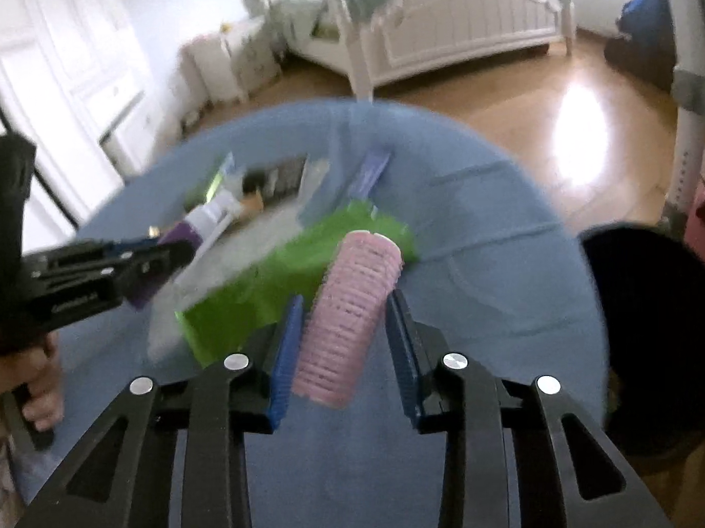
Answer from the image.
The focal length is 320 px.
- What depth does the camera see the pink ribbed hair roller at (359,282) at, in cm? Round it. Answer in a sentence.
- The z-distance from the camera to the pink ribbed hair roller at (359,282) is 12 centimeters.
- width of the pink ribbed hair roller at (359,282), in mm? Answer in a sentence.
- The estimated width of the pink ribbed hair roller at (359,282) is 24 millimeters.
